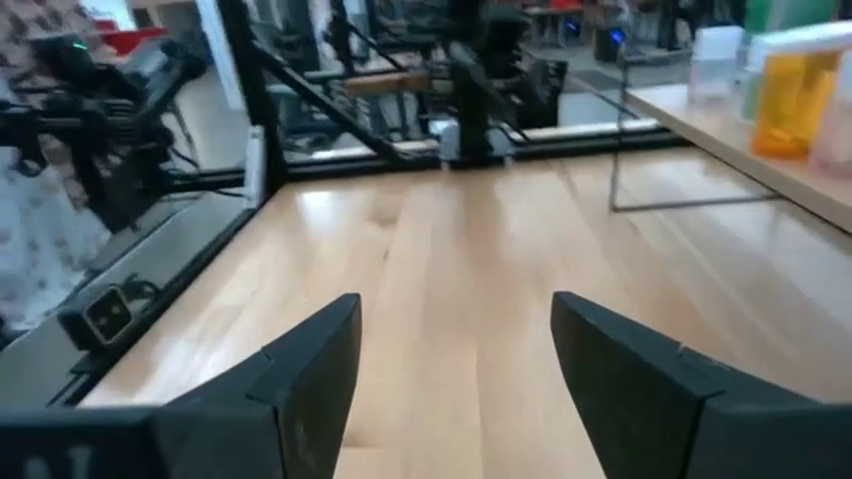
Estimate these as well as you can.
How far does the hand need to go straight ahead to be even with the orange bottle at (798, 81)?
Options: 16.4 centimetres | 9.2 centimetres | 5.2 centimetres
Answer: 16.4 centimetres
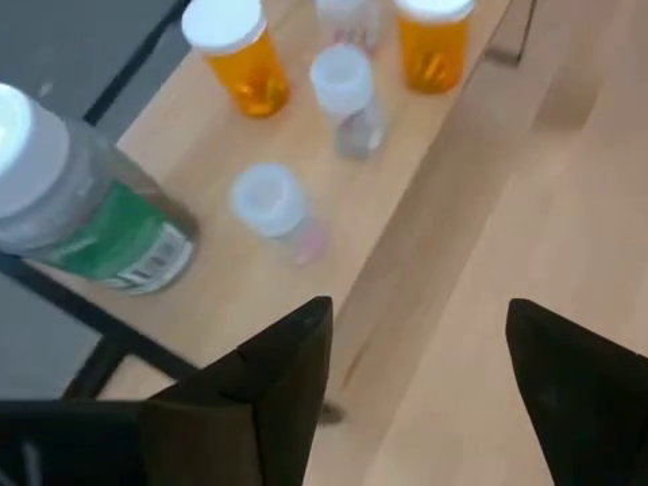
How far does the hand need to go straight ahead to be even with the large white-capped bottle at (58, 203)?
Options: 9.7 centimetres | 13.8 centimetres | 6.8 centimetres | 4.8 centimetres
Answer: 6.8 centimetres
